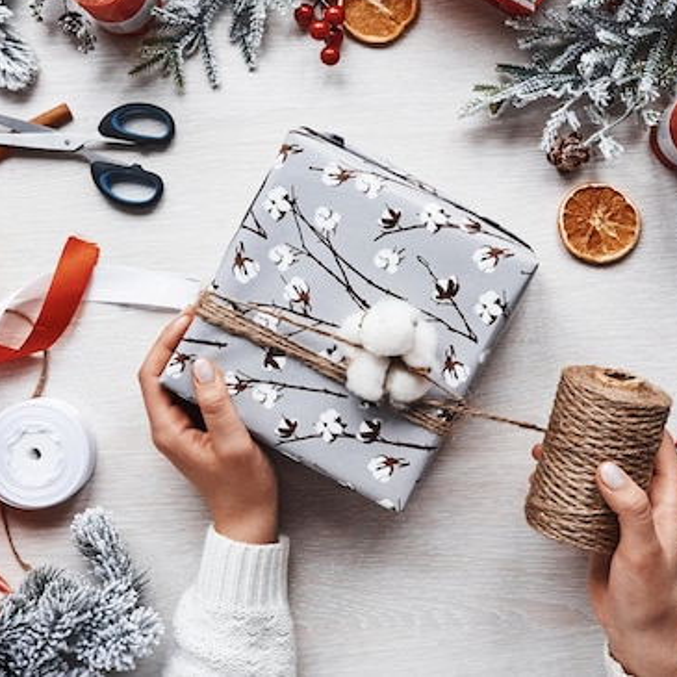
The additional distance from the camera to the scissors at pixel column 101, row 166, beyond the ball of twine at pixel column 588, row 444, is 0.15m.
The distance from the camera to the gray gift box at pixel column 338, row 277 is 0.89m.
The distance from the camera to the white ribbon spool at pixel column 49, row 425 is 0.97m.
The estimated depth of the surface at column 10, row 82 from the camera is 0.98m.
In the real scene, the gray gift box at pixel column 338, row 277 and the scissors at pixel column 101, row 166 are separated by 0.20m, point to point.
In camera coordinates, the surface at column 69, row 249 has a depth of 0.98m.
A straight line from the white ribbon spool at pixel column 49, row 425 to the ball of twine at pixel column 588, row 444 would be 0.36m long.
